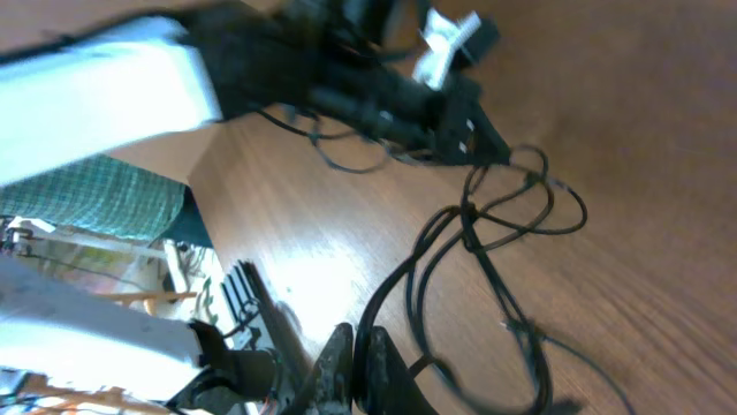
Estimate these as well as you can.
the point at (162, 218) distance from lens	101.3 cm
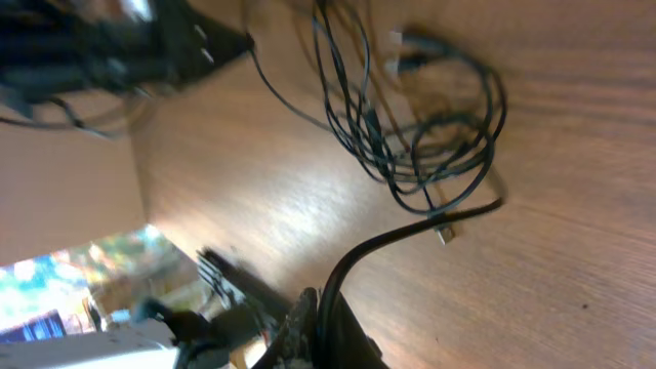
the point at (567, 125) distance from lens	21.2 cm
